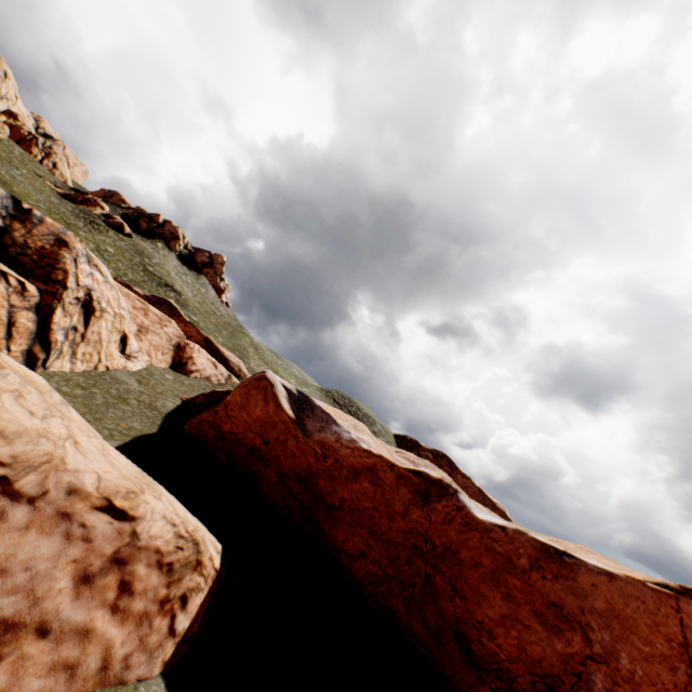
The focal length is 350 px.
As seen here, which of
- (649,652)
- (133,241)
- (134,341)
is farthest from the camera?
(133,241)

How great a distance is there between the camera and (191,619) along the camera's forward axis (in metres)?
9.23

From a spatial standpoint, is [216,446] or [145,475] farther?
[216,446]

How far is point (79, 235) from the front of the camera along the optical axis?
4288cm

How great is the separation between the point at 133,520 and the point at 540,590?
1312cm

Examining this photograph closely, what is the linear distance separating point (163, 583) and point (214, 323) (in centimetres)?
4777

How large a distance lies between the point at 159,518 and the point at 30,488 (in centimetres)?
312

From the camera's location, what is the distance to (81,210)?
52562 mm

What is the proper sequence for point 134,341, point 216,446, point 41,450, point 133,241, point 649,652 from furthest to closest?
point 133,241, point 134,341, point 216,446, point 649,652, point 41,450

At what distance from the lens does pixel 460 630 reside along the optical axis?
43.4ft

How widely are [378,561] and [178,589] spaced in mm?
9184

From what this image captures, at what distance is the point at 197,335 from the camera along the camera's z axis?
34.6m

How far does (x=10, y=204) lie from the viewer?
16719mm

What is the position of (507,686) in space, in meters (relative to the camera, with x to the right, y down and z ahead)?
(5.69, 11.98, 12.19)

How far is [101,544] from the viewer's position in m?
8.30

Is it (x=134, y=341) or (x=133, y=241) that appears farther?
(x=133, y=241)

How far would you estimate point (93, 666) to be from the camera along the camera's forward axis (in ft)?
23.9

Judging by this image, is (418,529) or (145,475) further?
(418,529)

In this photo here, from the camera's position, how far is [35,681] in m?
6.59

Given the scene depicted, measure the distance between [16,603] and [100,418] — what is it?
10.2 meters

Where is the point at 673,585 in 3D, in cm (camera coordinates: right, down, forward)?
(1159, 849, 1227)

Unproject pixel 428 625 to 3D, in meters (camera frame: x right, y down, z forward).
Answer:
(3.39, 11.47, 14.20)

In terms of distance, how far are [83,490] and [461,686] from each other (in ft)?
49.4
